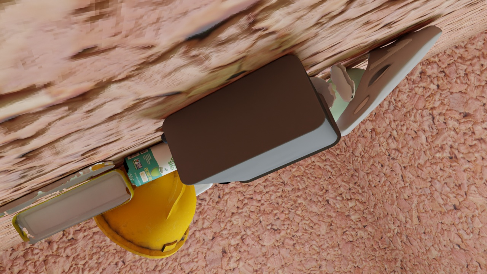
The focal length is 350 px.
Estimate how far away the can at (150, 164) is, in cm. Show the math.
Edge pixels: (127, 173), (171, 155)
True size ≈ 8.4 cm
Size in pixels = √((171 − 127)² + (173 − 155)²) = 48 px
Distance from the camera = focal length × true size ÷ size in pixels = 350 × 8.4 ÷ 48 = 61.2 cm
